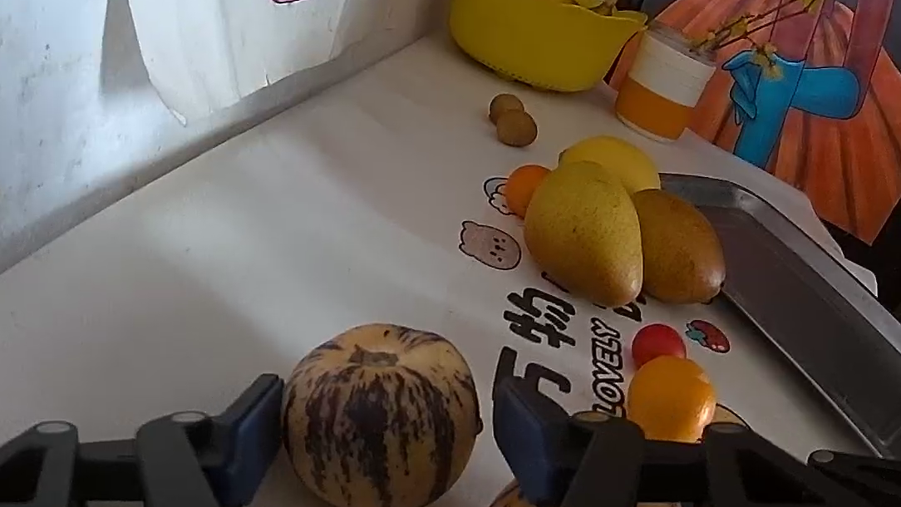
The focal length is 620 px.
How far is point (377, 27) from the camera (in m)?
0.46
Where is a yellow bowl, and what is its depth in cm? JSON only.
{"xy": [540, 32], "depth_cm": 50.3}
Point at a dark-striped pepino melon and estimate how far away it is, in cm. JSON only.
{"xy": [383, 422], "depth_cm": 12.7}
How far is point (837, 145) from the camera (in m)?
0.81
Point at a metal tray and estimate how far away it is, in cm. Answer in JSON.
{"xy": [785, 283], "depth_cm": 37.2}
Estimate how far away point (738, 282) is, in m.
0.35
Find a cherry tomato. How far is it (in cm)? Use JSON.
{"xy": [656, 340], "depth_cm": 23.8}
